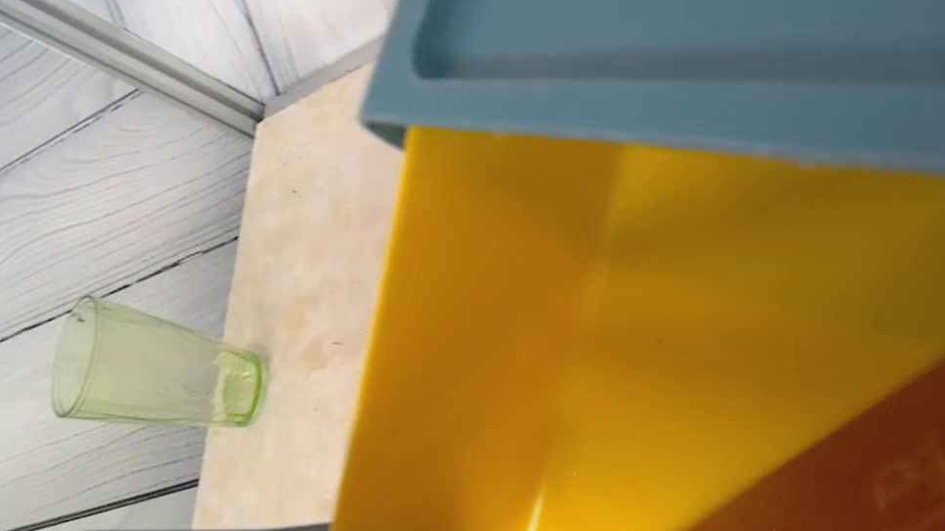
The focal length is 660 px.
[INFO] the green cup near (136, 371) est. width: 2.7 inches
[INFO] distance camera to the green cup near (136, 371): 17.9 inches
